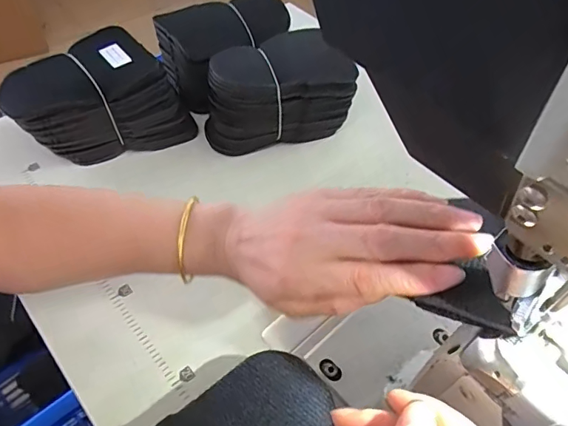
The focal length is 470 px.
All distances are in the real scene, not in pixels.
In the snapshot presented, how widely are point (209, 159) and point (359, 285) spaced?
1.181 ft

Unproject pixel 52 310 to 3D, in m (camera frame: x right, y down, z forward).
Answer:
(-0.202, 0.086, 0.407)

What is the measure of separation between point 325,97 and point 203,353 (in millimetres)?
282

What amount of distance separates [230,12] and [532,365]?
1.655 feet

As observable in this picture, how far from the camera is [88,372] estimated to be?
0.378m

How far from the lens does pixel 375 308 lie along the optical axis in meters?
0.383

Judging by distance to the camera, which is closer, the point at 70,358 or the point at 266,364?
the point at 266,364

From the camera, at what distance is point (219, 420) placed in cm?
30.3

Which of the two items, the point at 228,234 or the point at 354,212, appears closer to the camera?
the point at 354,212

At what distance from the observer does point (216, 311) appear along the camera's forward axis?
0.412 meters

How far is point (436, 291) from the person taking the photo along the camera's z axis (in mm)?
228

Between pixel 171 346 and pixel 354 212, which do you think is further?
pixel 171 346

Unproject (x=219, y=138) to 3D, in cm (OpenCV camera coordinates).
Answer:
(-7.2, -8.3, 51.9)

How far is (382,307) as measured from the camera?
382mm

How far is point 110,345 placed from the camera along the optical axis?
0.394 m

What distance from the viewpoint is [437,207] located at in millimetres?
242

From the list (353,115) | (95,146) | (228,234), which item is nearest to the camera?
(228,234)

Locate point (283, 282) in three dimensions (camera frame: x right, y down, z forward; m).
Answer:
(0.000, 0.038, 0.256)

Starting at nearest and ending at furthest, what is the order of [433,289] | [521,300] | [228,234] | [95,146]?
[521,300]
[433,289]
[228,234]
[95,146]

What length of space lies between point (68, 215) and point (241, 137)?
229 mm

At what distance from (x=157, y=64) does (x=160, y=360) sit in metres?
0.286

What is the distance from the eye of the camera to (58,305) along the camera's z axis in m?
0.410

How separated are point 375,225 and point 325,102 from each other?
28.5cm
